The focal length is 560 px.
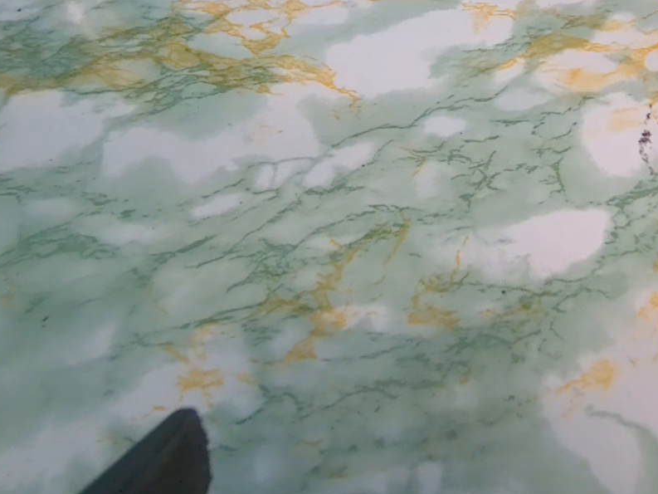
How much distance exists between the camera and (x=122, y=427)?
195 mm

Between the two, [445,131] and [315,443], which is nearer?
[315,443]

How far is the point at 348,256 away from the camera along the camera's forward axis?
20.6 centimetres

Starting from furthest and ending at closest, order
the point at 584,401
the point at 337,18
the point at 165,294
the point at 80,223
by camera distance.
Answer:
the point at 337,18 > the point at 80,223 > the point at 165,294 > the point at 584,401

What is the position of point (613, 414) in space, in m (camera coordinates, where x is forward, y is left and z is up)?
(0.164, -0.085, -0.047)

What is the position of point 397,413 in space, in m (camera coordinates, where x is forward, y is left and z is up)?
(0.178, -0.023, -0.045)

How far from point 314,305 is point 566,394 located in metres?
0.085

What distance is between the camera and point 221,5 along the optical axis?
292 millimetres

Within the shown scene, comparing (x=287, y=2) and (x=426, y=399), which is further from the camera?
(x=287, y=2)

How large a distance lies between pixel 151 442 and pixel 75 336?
0.126 meters

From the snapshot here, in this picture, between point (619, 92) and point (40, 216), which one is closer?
point (619, 92)

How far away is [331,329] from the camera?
0.195 meters

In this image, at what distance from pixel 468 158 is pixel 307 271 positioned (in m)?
0.073

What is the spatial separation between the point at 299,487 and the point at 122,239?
10.6 cm

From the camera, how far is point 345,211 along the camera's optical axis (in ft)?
0.707

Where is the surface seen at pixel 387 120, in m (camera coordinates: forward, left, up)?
(0.233, -0.026, 0.050)

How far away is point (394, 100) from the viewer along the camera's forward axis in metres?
0.238

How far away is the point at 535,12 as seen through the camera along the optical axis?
25.3cm

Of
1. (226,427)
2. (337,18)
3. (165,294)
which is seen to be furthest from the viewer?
(337,18)

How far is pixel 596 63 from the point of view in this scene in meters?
0.230

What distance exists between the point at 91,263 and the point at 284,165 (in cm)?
7.1

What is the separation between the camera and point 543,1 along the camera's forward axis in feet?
0.841

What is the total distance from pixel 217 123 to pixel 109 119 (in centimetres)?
4.7
